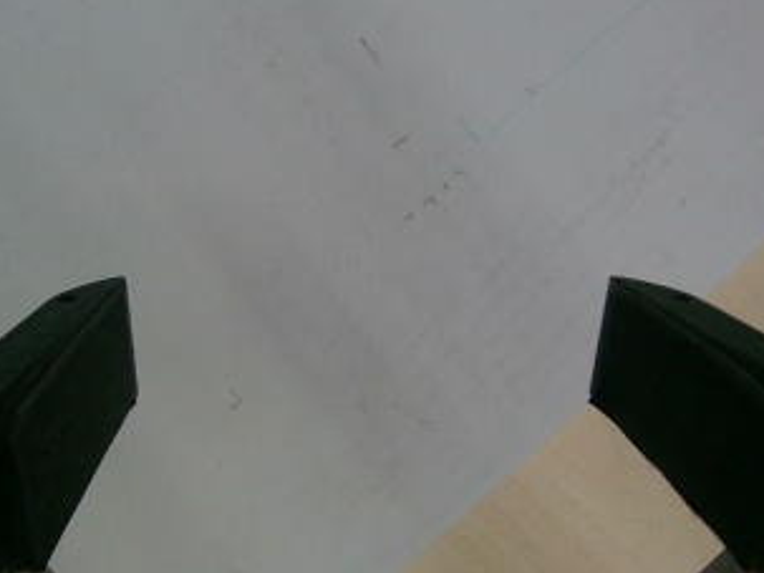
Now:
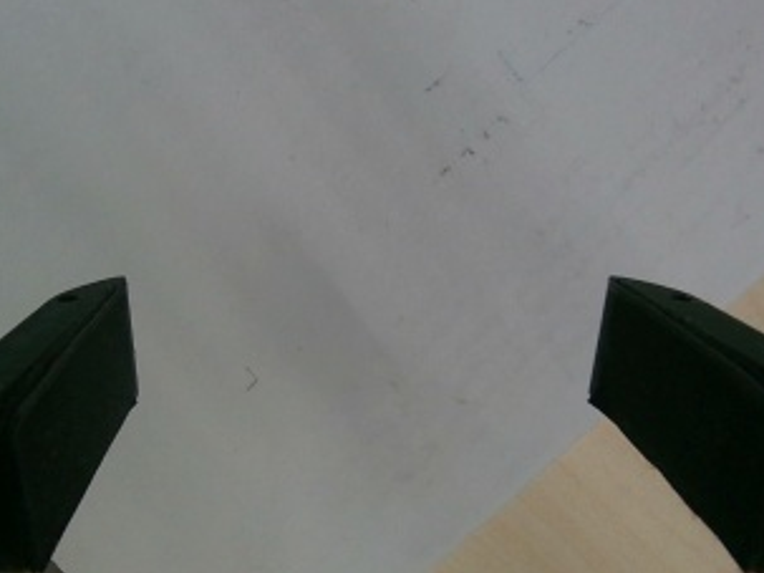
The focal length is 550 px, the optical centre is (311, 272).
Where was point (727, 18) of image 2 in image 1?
[652, 91]
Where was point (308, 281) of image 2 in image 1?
[288, 312]
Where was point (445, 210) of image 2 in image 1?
[409, 251]
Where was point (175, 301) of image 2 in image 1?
[168, 328]
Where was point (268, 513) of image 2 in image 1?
[248, 521]
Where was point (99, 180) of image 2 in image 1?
[104, 219]
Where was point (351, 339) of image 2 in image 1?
[325, 364]
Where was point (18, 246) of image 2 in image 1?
[29, 276]
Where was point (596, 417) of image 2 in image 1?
[542, 437]
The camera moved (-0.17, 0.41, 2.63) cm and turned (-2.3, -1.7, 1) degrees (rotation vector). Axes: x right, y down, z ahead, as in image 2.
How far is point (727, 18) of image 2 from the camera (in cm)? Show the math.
Same point in image 1: (652, 91)
Lens distortion: small
Corrected for the turn = (652, 91) rotated by (2.3, 1.7, -1) degrees = (677, 56)
Parallax in x = 677 − 727 = -50 px
Pixels from centre = 677 − 311 = 366 px
Depth = (focal length × move right − pixels from centre × move ahead) ÷ parallax = (550 × (-0.17) − 366 × 2.63) ÷ (-50) = (-93.5 − 962.58) ÷ (-50) = -1056.08 ÷ (-50) = 21.1 cm
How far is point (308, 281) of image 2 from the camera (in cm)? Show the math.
Same point in image 1: (288, 312)
Lens distortion: small
Corrected for the turn = (288, 312) rotated by (2.3, 1.7, -1) degrees = (305, 290)
Parallax in y = 290 − 281 = 9 px, too small to triangulate
Estimated depth ≈ 20.3 cm
